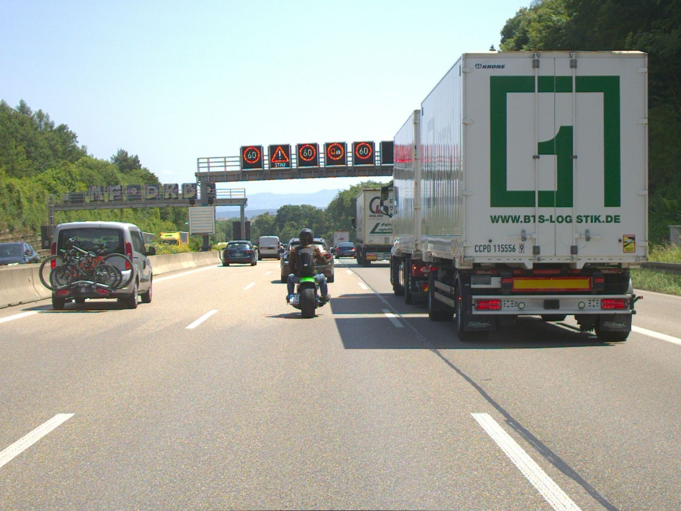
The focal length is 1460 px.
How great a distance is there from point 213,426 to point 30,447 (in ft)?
5.31

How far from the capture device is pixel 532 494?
340 inches

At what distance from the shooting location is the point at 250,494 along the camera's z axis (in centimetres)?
858

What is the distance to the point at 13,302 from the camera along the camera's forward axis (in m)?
30.5

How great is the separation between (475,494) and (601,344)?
11858 mm

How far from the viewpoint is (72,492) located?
8.64m

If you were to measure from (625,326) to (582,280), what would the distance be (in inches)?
34.5

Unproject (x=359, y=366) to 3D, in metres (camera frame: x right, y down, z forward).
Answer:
(0.22, 1.29, 17.15)

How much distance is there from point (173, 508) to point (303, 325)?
1680 centimetres

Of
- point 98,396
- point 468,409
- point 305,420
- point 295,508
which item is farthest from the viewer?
point 98,396

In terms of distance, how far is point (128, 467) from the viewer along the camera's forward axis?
958 centimetres

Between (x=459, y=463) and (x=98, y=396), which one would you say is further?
(x=98, y=396)

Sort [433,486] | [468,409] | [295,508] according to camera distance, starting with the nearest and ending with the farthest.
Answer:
[295,508] → [433,486] → [468,409]

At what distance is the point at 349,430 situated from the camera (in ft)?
37.6

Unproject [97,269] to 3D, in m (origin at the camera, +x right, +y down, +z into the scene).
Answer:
(-4.78, 0.27, 28.67)

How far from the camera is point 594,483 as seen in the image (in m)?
9.08

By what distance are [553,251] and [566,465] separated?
32.2ft

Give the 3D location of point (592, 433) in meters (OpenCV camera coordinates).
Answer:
(1.98, 1.39, 11.47)

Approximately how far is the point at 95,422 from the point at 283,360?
604 centimetres

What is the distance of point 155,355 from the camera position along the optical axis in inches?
729

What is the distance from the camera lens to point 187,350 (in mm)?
19312

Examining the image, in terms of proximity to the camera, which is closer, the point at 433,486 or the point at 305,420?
the point at 433,486
